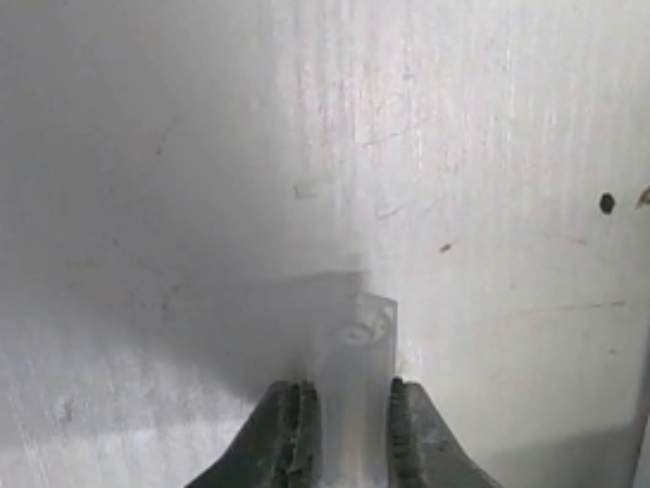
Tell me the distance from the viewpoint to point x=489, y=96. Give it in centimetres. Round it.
about 13 cm
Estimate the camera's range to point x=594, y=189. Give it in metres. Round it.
about 0.15 m
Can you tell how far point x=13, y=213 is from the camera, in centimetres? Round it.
about 12 cm
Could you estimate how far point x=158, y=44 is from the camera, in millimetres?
about 117 mm
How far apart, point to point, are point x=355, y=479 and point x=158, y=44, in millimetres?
about 76 mm
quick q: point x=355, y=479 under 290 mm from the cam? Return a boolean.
true
